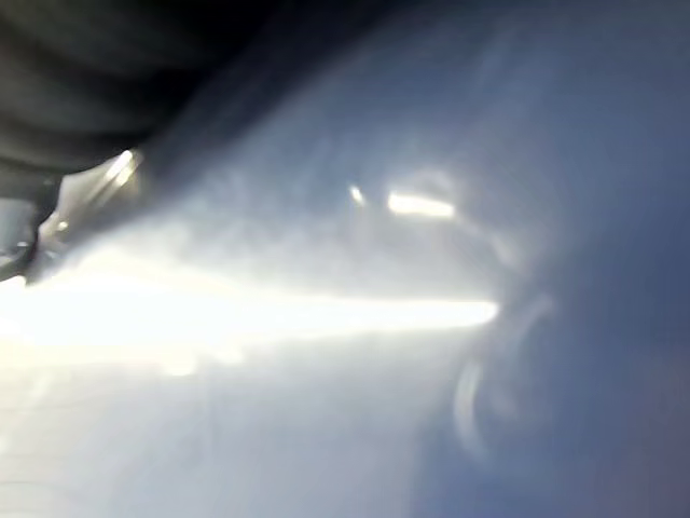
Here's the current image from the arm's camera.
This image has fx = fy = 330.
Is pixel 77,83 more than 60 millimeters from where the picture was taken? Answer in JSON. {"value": true}
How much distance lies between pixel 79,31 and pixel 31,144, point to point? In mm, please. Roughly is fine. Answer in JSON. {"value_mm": 53}
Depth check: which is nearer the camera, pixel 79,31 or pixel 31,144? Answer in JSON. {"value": "pixel 79,31"}
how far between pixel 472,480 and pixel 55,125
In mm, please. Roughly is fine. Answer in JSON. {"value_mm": 218}
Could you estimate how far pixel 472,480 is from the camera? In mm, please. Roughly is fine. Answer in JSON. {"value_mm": 139}
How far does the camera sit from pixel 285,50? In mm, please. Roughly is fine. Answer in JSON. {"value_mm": 134}
